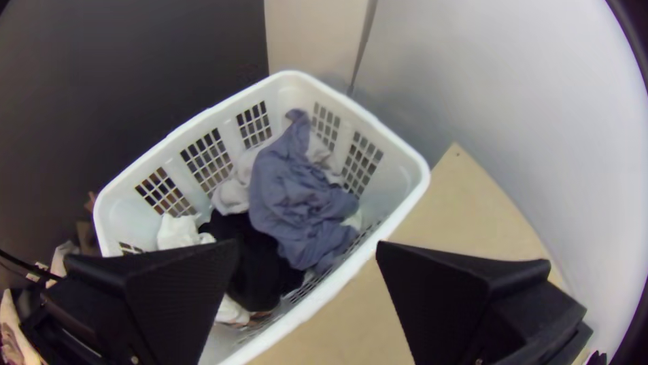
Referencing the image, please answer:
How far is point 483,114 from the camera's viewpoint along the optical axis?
468mm

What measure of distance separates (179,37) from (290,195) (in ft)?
2.548

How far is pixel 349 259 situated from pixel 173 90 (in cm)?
96.7

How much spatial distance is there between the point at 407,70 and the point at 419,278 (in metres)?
0.639

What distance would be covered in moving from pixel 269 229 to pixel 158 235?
0.261 meters

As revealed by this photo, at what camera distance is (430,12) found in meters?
0.408

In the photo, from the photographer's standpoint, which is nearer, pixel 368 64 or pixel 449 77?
pixel 449 77

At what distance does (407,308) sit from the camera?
7.8 centimetres

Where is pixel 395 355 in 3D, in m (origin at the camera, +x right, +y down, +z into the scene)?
(0.105, 0.239, 0.251)

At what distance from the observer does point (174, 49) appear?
0.665 meters

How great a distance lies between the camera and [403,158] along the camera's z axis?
0.419 metres

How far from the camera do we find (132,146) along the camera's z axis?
2.580 ft

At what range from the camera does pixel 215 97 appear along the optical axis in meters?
1.001

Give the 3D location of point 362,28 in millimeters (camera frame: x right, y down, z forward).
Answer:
(124, -456, 586)

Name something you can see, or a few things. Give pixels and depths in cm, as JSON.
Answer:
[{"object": "bunched blue-grey cloth", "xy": [295, 195], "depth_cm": 46.4}, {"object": "laundry basket", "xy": [397, 152], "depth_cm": 42.6}]

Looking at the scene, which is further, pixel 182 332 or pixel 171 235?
pixel 171 235

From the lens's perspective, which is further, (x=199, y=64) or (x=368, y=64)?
(x=199, y=64)

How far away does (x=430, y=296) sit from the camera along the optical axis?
0.215 ft
